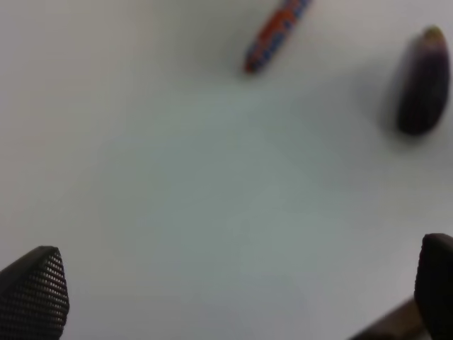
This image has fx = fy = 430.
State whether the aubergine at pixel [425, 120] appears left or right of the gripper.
Right.
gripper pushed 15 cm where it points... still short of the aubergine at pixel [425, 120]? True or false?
True.
